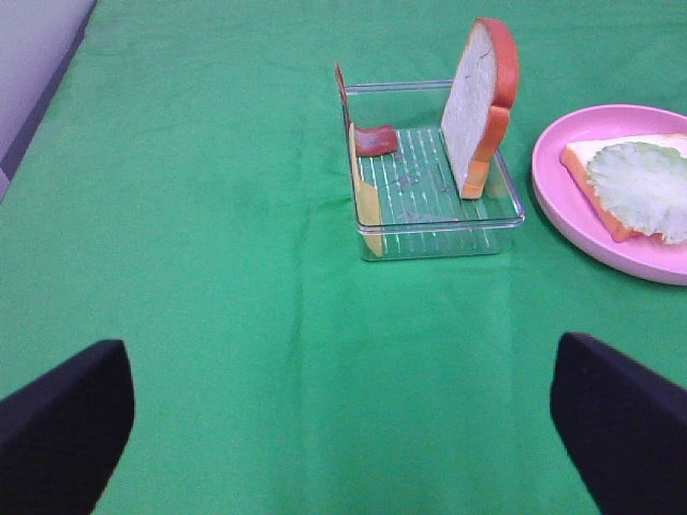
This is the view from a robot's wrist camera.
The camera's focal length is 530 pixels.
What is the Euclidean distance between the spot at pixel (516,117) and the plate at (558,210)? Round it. 17 cm
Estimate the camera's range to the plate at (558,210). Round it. 44 cm
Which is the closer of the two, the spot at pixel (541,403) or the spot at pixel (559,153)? The spot at pixel (541,403)
